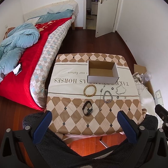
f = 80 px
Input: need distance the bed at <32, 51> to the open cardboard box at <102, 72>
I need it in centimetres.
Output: 65.4 centimetres
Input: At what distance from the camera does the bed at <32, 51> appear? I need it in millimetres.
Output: 583 millimetres
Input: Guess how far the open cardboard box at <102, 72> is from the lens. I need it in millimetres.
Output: 520 millimetres
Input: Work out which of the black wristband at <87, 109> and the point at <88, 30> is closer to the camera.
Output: the black wristband at <87, 109>
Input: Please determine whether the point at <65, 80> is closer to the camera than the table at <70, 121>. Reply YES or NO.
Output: NO
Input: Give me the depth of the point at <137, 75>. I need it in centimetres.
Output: 79.9 centimetres
